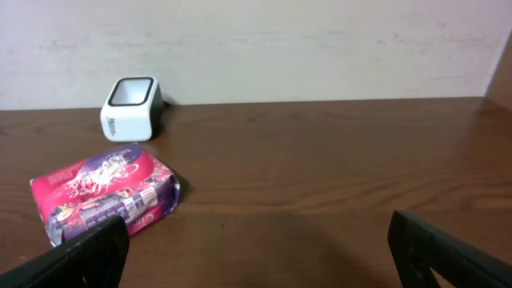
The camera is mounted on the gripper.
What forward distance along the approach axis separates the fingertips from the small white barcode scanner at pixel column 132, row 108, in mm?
355 millimetres.
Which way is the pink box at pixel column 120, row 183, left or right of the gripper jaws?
Left.
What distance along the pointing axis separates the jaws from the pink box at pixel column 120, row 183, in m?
0.169 metres.
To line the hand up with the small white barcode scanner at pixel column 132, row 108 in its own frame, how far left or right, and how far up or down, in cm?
21.1 centimetres to the left, then 5.9 centimetres down.
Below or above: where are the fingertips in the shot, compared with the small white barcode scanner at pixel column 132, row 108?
Below.
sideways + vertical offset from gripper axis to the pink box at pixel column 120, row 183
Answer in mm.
149 millimetres to the left, then 89 millimetres down.
